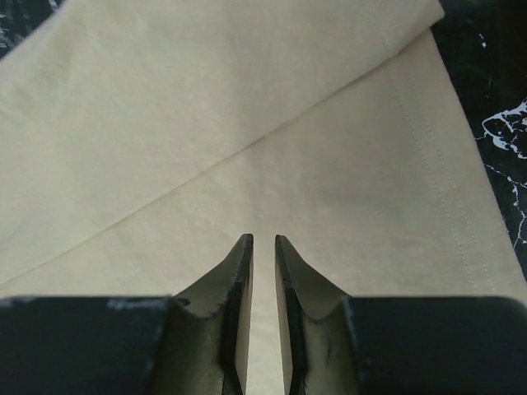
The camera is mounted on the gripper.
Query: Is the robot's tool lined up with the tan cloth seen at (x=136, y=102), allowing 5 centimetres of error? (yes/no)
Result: no
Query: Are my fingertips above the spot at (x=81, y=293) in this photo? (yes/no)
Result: yes
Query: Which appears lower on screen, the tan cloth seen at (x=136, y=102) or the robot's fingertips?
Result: the robot's fingertips
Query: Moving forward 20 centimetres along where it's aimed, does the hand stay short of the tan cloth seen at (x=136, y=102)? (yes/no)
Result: no
